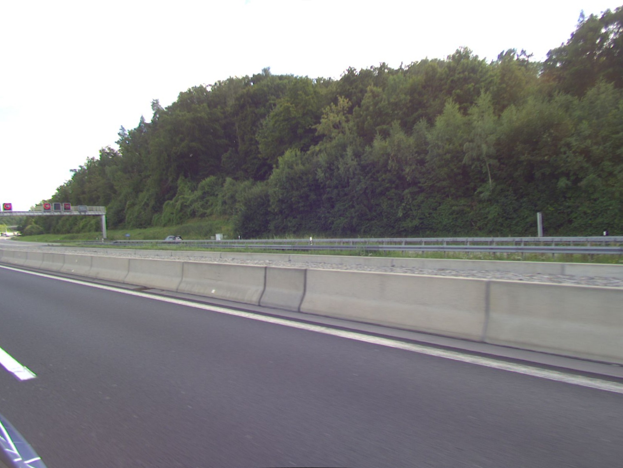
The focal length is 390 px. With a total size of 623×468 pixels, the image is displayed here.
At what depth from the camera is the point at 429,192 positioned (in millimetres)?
40893

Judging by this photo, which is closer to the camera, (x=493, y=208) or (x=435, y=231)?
(x=493, y=208)

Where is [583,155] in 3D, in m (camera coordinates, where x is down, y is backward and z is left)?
(-6.28, -31.97, -22.26)

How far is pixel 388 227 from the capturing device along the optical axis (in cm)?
4458

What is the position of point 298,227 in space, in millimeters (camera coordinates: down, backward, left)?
(-896, -53875, 1744)

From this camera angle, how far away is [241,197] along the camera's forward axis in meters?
70.1

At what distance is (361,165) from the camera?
47.2 m

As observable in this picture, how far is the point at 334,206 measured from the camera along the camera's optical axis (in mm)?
49820

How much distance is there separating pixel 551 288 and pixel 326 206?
44662 millimetres

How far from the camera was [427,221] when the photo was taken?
41.0 meters

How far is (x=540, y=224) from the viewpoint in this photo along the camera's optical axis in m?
34.5

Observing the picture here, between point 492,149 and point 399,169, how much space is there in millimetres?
9603

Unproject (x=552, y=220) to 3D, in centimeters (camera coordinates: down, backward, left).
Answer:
(-116, -3347, -2067)

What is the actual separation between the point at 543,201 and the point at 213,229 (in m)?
52.1

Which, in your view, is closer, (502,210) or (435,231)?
(502,210)

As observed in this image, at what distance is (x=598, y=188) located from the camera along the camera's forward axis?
31743 mm

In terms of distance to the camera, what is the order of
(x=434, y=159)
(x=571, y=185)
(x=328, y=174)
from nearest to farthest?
(x=571, y=185) → (x=434, y=159) → (x=328, y=174)

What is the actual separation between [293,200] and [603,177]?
109 ft

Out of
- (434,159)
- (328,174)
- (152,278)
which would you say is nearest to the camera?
(152,278)

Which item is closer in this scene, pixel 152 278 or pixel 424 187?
pixel 152 278

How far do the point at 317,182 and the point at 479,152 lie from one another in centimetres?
2031

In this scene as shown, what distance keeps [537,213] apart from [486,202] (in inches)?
175

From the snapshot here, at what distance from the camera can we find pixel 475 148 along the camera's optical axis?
36177 mm
